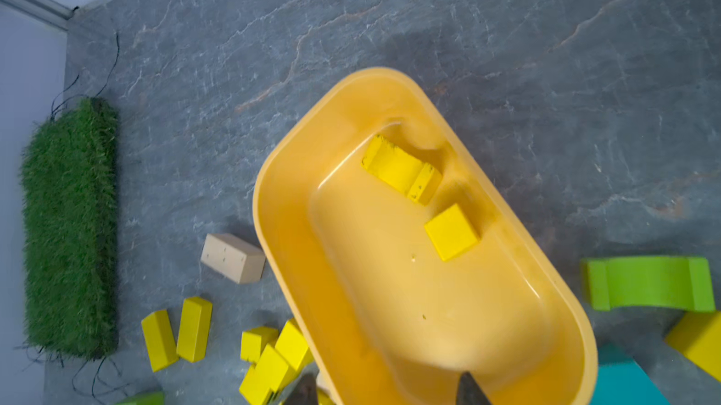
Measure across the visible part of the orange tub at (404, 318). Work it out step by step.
Physical size ~ 16.0 cm
Opposite edges: (315, 354), (512, 211)
Apparent size = sqrt((512 - 315)**2 + (354 - 211)**2) = 243 px
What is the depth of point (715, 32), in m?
0.197
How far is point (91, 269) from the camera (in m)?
0.406
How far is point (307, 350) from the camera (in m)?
0.269
